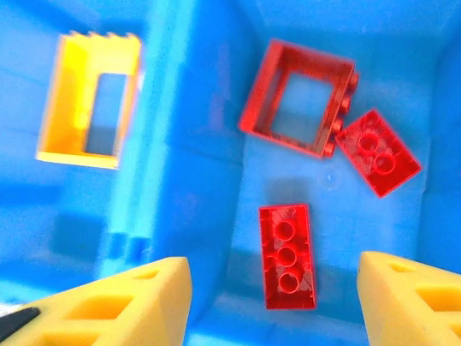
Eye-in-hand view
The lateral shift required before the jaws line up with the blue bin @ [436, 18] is 10 centimetres right.
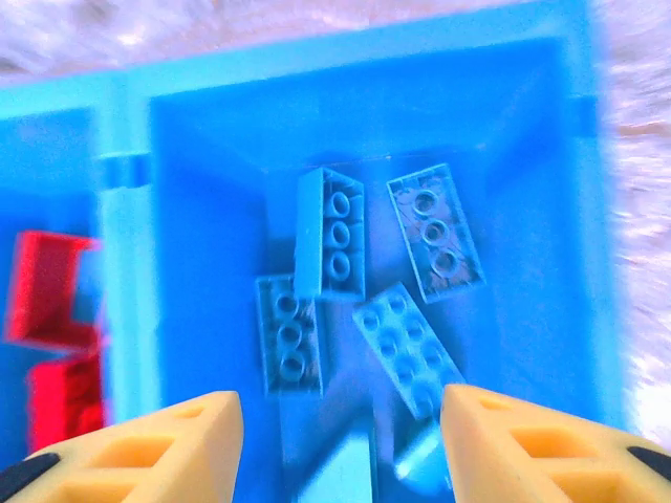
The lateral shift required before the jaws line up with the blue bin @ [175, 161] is 6 centimetres left.
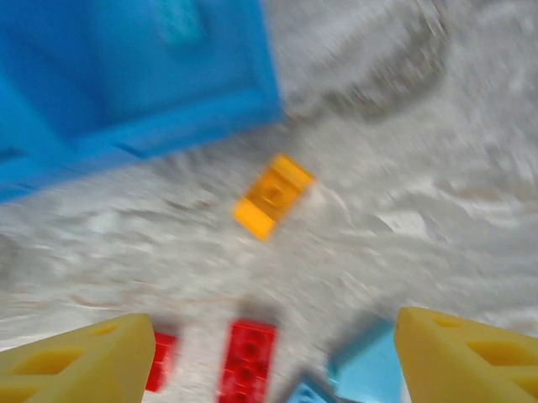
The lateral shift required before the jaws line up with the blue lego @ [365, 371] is 6 centimetres right.
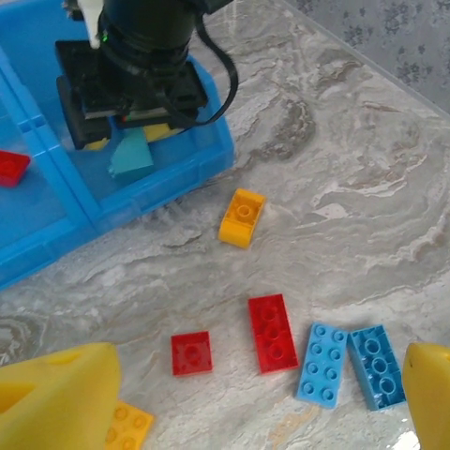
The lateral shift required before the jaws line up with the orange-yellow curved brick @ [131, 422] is 10 centimetres left.
